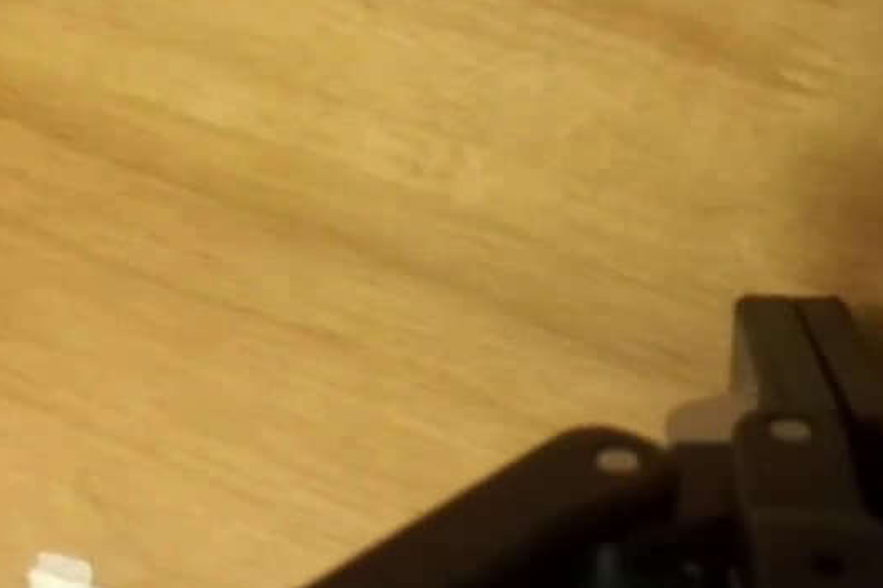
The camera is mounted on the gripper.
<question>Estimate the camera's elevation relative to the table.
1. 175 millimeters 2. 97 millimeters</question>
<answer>1. 175 millimeters</answer>
